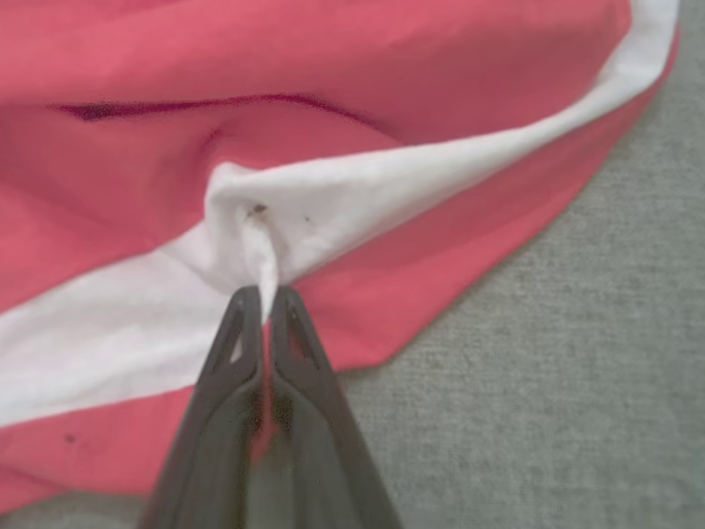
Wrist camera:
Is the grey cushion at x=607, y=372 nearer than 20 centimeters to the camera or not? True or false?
True.

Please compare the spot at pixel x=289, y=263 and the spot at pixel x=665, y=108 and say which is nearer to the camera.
the spot at pixel x=289, y=263

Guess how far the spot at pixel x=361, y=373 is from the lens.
Looks like 9.7 centimeters.

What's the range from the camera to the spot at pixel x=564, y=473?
I'd say 9.2 centimeters.

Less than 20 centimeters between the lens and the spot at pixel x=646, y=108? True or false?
True.

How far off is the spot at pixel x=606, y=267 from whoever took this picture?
10.6 centimeters or so.

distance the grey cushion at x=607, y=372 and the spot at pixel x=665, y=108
Looks like 6.6 centimeters.

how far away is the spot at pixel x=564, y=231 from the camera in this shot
Estimated at 10.8 centimeters.

